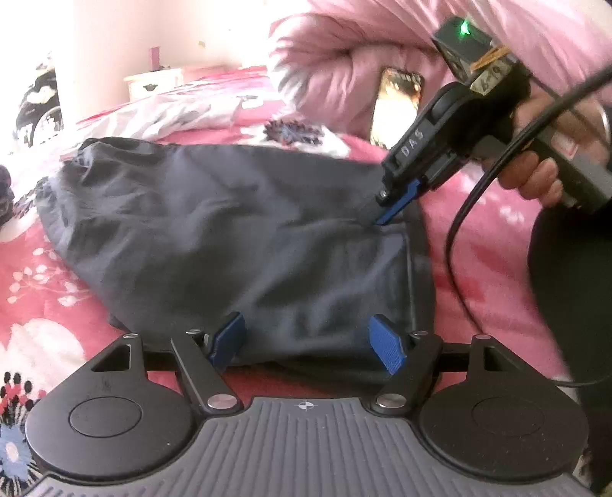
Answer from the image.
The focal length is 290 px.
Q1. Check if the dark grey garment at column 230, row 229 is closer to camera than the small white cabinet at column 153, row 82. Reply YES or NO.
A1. YES

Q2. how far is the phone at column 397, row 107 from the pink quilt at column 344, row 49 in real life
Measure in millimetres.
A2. 149 mm

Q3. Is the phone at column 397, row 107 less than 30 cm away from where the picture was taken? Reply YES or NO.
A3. NO

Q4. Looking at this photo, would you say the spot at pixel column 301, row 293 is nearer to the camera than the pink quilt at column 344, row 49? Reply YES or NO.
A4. YES

